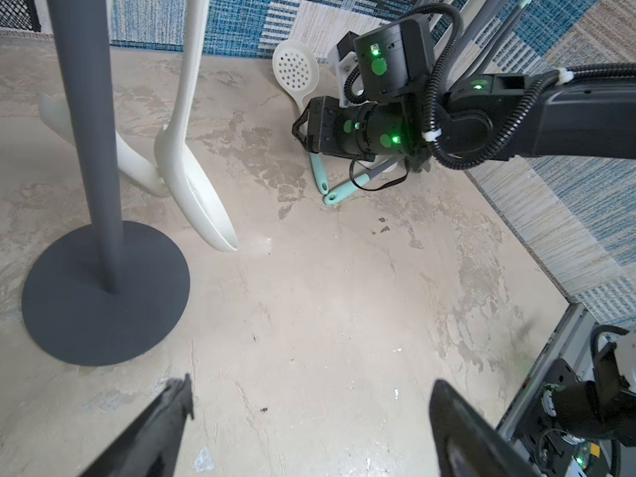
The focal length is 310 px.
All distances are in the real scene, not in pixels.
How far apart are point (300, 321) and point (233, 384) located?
98mm

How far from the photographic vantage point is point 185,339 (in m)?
0.310

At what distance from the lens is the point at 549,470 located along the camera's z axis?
16.53 inches

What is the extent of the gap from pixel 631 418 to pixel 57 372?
0.599 metres

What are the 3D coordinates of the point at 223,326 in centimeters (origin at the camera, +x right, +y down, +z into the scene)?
(-10.1, 8.7, 33.1)

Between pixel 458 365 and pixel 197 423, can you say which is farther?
pixel 458 365

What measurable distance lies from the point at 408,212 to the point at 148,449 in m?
0.548

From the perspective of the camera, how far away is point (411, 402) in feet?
1.280

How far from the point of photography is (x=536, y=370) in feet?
1.693

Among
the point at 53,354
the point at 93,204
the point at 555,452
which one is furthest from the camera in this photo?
the point at 555,452

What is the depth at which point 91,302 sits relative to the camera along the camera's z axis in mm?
283

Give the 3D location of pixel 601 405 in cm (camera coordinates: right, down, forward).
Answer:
(34.9, 19.1, 40.2)

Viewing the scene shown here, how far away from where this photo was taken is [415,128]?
1.023 feet

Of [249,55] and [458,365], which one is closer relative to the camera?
[458,365]

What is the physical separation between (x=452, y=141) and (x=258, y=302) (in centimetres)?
26.3

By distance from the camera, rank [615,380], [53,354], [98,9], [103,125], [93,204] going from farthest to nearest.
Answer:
[615,380] → [53,354] → [93,204] → [103,125] → [98,9]

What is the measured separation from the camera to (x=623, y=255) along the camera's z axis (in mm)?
614

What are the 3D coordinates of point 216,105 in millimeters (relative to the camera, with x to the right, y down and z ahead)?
(-163, -201, 480)

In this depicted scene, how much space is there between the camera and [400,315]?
1.471 ft

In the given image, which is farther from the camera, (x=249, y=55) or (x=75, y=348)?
(x=249, y=55)

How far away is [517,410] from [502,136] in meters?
0.381

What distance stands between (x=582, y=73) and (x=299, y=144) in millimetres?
371

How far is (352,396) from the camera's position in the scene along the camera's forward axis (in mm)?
361
